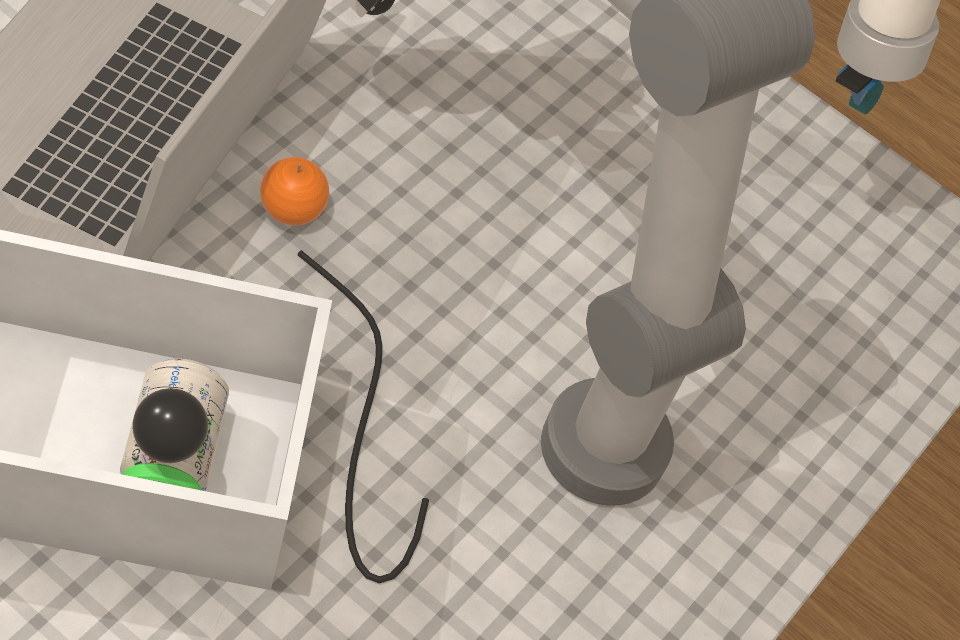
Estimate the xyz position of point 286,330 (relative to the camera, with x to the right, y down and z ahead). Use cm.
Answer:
(-15.6, 0.8, 150.3)

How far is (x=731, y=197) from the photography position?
1.314 meters

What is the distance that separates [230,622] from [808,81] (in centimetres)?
188.1

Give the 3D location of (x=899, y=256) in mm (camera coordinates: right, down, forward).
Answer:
(401, -61, 1778)

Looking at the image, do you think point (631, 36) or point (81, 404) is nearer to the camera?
point (631, 36)

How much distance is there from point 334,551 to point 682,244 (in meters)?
0.389

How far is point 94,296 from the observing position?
149.6cm

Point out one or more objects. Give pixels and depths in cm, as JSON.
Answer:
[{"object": "laptop", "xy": [125, 105], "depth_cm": 168.0}]

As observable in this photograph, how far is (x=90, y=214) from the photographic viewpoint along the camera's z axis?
1.609 meters

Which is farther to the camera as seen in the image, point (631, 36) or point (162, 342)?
point (162, 342)

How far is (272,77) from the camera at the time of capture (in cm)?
167.8

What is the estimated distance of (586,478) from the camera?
5.036ft

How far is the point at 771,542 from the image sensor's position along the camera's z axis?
1.574 metres

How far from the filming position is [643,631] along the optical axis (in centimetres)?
150.5

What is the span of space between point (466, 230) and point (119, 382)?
0.353m

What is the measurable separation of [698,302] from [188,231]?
495 millimetres

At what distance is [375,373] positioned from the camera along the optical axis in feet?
5.195

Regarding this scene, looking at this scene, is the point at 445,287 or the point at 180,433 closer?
the point at 180,433
